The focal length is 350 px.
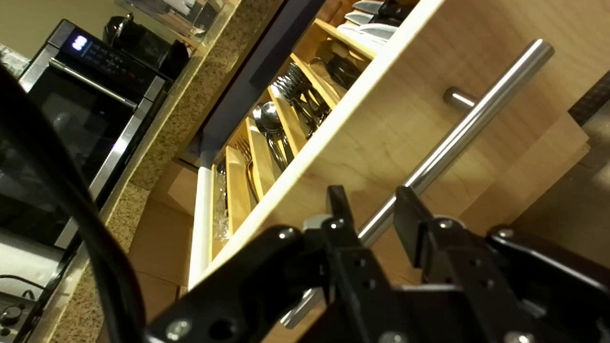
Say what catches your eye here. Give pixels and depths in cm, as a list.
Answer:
- long metal bar handle [455, 143]: 18.2 cm

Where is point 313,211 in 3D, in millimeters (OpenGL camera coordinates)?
(5, -25, -220)

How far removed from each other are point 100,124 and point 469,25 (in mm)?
919

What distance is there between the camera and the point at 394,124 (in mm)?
203

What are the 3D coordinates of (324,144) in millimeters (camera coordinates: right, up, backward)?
(11, 15, -201)

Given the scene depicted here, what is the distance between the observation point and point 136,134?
3.038ft

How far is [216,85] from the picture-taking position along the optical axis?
522mm

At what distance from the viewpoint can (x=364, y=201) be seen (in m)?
0.225

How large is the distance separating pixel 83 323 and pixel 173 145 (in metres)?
0.280

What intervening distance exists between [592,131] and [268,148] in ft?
2.925

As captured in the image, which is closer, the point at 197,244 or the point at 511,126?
the point at 511,126

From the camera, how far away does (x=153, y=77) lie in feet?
3.150

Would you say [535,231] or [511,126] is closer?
[511,126]

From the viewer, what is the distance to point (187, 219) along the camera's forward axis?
0.632 meters

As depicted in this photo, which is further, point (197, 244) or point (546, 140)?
point (546, 140)

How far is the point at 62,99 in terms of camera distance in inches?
33.24

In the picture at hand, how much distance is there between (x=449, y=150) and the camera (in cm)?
18.3

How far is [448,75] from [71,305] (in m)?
0.390
